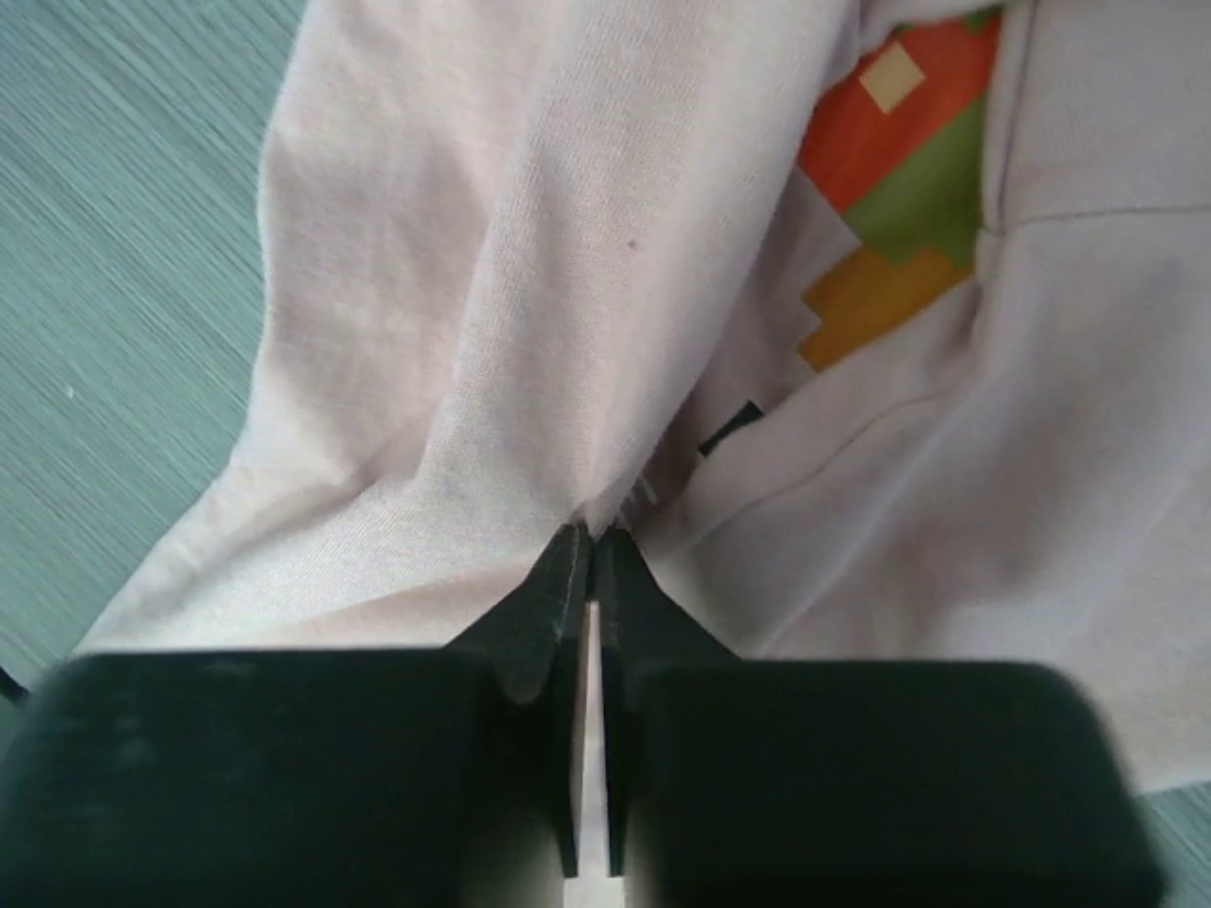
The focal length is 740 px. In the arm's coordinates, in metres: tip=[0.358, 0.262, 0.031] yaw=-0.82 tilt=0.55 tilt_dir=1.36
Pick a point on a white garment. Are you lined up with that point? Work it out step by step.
White garment: pixel (519, 197)
Going straight down, the gripper lands at: (594, 542)
Error right in the image ≈ -0.012 m
Error up in the image ≈ 0.066 m
Image right, in the arm's axes = (cos(yaw), sin(yaw)) = (cos(-0.82), sin(-0.82)) = (0.682, -0.731)
Image up, in the arm's axes = (-sin(yaw), cos(yaw)) = (0.731, 0.682)
Move = error right × image right + error up × image up = -0.012 × (0.682, -0.731) + 0.066 × (0.731, 0.682) = (0.040, 0.054) m
New position = tip + move = (0.358, 0.262) + (0.040, 0.054) = (0.398, 0.316) m
Length of the move = √(0.040² + 0.054²) = 0.067 m
Lined up (within 0.02 m)? 0.067 ≥ 0.02, so no
